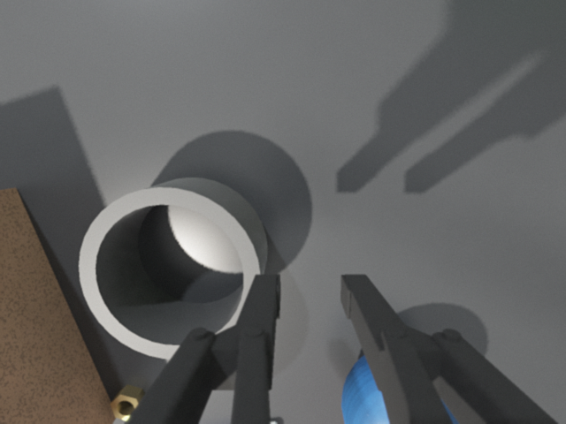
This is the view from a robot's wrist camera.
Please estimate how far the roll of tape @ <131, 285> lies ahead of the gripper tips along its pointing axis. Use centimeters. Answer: 5.1 centimeters.
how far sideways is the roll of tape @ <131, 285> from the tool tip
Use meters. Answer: Should be 0.104 meters to the left.
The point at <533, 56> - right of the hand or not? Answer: yes
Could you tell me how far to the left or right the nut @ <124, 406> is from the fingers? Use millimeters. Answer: Roughly 125 millimeters to the left for the nut @ <124, 406>.
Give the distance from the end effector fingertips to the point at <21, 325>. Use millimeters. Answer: Looks like 169 millimeters.
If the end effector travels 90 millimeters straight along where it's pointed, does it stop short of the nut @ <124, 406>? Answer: no
